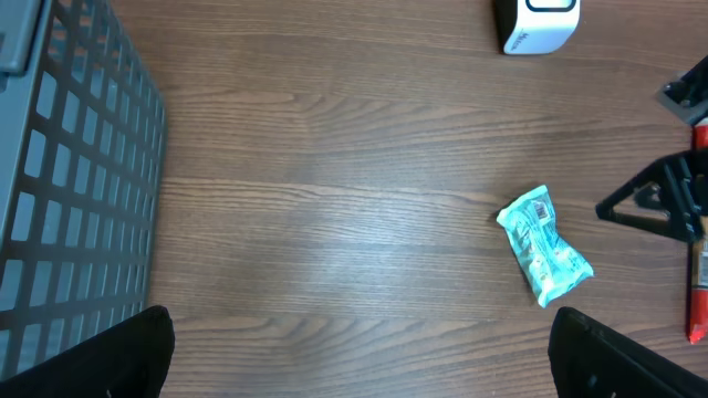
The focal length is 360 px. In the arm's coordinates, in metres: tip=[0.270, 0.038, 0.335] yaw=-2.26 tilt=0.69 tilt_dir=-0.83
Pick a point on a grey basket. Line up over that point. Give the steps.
Grey basket: pixel (82, 105)
Spot straight below the gripper: (321, 290)
Gap right in the picture: about -0.174 m
Gap up in the picture: about 0.128 m
Picture right, in the arm's axes = (cos(yaw), sin(yaw)) = (cos(-2.26), sin(-2.26)) = (-0.636, -0.772)
Picture up, in the arm's axes = (-sin(yaw), cos(yaw)) = (0.772, -0.636)
Move = gap right * picture right + gap up * picture up = -0.174 * (-0.636, -0.772) + 0.128 * (0.772, -0.636) = (0.209, 0.053) m
New position = tip + move = (0.270, 0.038) + (0.209, 0.053) = (0.479, 0.091) m
Length of the move = sqrt(0.209^2 + 0.053^2) = 0.216 m
Lined up already (within 0.02 m)? 0.216 >= 0.02, so no
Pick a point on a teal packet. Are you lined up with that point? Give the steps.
Teal packet: pixel (556, 269)
Spot straight below the gripper: (321, 290)
Gap right in the picture: about 0.287 m
Gap up in the picture: about 0.028 m
Picture right, in the arm's axes = (cos(yaw), sin(yaw)) = (cos(-2.26), sin(-2.26)) = (-0.636, -0.772)
Picture up, in the arm's axes = (-sin(yaw), cos(yaw)) = (0.772, -0.636)
Move = gap right * picture right + gap up * picture up = 0.287 * (-0.636, -0.772) + 0.028 * (0.772, -0.636) = (-0.161, -0.239) m
New position = tip + move = (0.270, 0.038) + (-0.161, -0.239) = (0.109, -0.201) m
Length of the move = sqrt((-0.161)^2 + (-0.239)^2) = 0.288 m
Lined up (within 0.02 m)? 0.288 >= 0.02, so no
